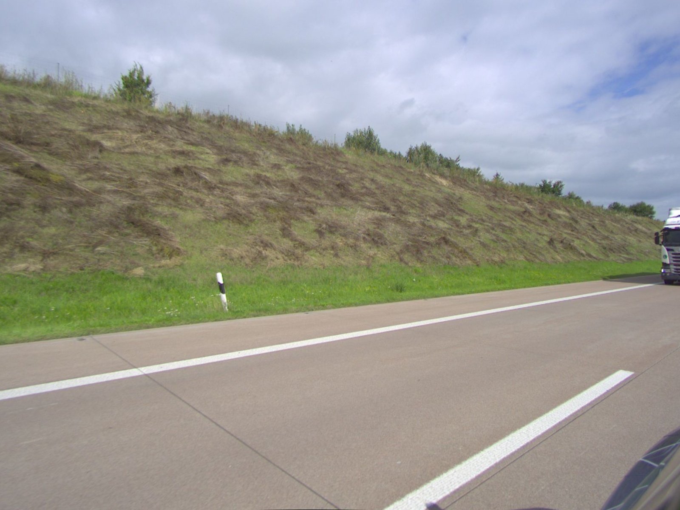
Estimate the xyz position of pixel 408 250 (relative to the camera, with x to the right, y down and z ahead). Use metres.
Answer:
(3.67, -0.27, 23.22)

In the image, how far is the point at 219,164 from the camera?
2197cm

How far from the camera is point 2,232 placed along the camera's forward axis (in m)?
11.4

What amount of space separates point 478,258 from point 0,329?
2429 cm

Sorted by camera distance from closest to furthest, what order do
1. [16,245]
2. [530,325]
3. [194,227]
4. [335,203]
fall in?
1. [530,325]
2. [16,245]
3. [194,227]
4. [335,203]

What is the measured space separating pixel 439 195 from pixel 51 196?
96.7ft

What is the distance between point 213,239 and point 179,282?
3208mm

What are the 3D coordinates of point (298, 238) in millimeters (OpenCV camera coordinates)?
(-1835, -724, 18721)

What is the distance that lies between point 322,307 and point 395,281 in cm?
744

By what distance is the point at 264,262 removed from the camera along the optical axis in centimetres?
1598

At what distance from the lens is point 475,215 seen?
118ft

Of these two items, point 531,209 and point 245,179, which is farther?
point 531,209

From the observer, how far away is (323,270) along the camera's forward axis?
17.3 meters

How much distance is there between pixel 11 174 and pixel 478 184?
143 ft

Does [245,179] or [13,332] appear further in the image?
[245,179]

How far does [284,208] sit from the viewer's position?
2058 cm

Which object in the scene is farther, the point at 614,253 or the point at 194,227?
the point at 614,253

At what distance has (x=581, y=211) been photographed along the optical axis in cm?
6508

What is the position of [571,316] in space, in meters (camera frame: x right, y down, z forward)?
(5.48, 1.40, 10.40)

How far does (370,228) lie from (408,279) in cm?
453

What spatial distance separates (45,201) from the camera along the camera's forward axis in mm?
13255

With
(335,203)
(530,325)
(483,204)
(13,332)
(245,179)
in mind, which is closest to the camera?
(13,332)

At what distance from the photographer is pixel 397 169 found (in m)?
38.4
